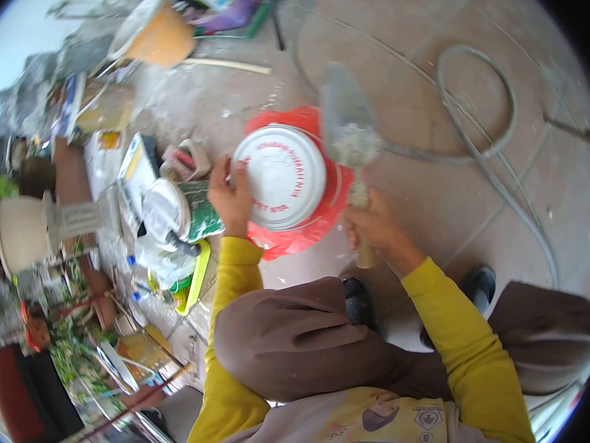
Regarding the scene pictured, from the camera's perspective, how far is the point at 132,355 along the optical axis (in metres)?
0.773

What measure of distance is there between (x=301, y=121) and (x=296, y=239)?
0.783ft

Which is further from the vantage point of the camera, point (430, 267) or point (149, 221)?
point (149, 221)

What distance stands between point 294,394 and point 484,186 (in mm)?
566

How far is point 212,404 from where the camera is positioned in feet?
0.679

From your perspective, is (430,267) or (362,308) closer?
(430,267)

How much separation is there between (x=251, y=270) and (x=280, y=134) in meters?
0.239

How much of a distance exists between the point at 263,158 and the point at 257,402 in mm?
381

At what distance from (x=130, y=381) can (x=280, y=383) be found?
3.612 ft

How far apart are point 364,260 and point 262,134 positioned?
0.271m

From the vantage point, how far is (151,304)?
0.994m

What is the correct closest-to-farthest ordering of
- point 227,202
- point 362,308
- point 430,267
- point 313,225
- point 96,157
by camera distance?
point 430,267 → point 227,202 → point 313,225 → point 362,308 → point 96,157

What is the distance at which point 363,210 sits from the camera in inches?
12.19

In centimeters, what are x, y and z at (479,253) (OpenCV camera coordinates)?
(45.8, 7.2, 41.4)

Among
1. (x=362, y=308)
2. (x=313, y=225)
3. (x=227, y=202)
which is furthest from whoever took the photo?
(x=362, y=308)

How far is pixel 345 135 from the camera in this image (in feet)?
1.063

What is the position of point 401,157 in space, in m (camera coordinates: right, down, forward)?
(0.241, -0.144, 0.457)

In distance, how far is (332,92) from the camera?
0.985 feet

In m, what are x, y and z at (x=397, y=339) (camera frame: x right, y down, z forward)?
(0.290, 0.318, 0.513)

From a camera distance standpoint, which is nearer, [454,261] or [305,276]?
[454,261]

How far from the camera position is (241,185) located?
0.378 meters

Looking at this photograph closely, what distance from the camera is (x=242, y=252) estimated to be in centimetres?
36.8

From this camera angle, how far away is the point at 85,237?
1.096 meters
